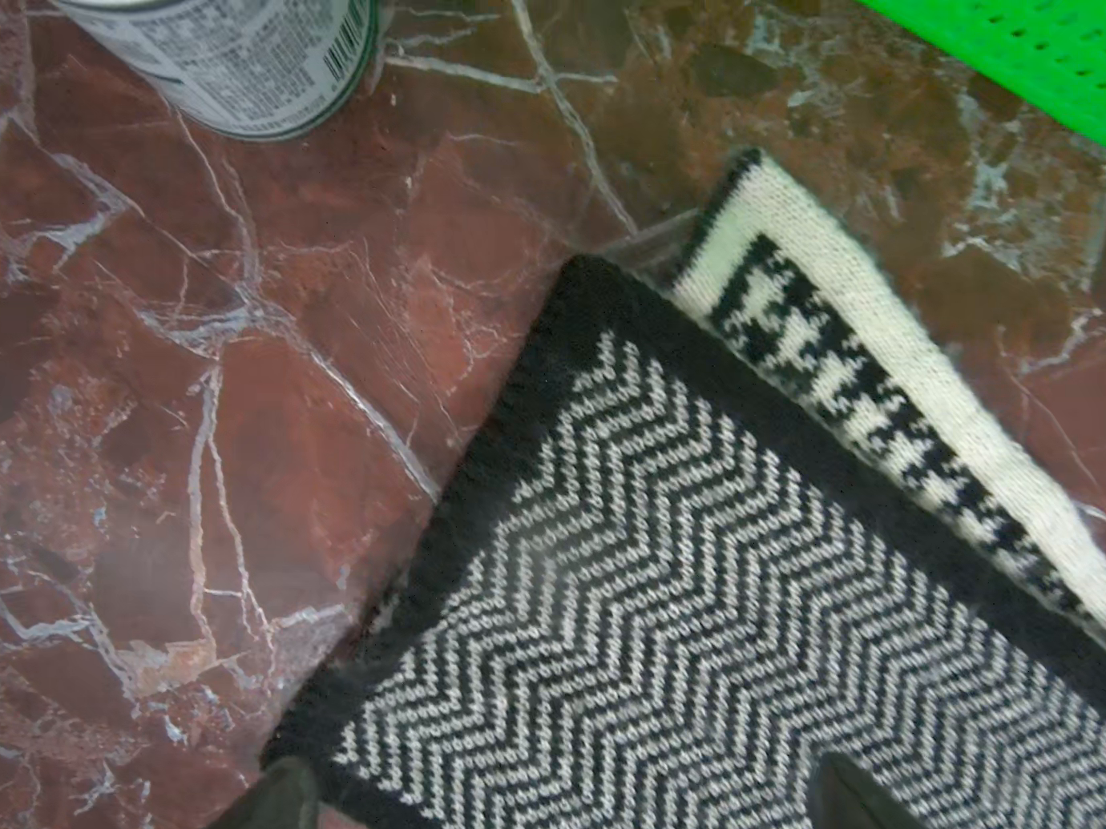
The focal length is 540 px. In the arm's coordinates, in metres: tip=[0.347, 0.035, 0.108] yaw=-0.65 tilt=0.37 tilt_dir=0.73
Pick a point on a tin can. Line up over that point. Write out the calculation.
Tin can: pixel (246, 58)
Spot straight below the gripper: (542, 604)
Error right in the image ~ -0.073 m
Error up in the image ~ 0.143 m
Image right, in the arm's axes = (cos(yaw), sin(yaw)) = (cos(-0.65), sin(-0.65)) = (0.796, -0.605)
Image up, in the arm's axes = (-sin(yaw), cos(yaw)) = (0.605, 0.796)
Move = error right * image right + error up * image up = -0.073 * (0.796, -0.605) + 0.143 * (0.605, 0.796) = (0.028, 0.158) m
Goal = tip + move = (0.347, 0.035) + (0.028, 0.158) = (0.375, 0.193) m
Length of the move = sqrt(0.028**2 + 0.158**2) = 0.160 m
Lined up to begin with (within 0.02 m)? 0.160 >= 0.02, so no
